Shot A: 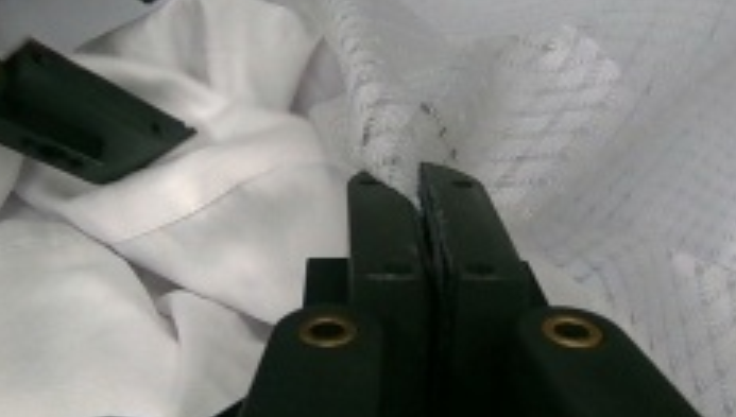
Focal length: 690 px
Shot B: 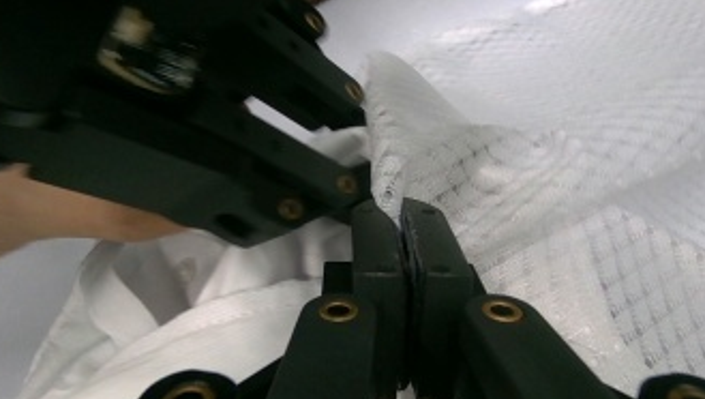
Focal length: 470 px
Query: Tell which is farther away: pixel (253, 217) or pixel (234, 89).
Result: pixel (234, 89)
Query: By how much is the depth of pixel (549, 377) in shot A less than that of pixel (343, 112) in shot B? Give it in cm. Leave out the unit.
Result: 8.2
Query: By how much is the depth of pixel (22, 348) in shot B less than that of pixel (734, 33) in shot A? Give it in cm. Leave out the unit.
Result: 3.2
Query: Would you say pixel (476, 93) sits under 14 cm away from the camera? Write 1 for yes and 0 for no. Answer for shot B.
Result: 0
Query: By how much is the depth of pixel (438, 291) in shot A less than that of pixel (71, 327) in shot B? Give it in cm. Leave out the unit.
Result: 8.7
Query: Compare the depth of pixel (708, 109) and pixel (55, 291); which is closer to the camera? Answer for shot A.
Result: pixel (55, 291)
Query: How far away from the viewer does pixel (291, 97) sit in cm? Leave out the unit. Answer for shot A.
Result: 17.1
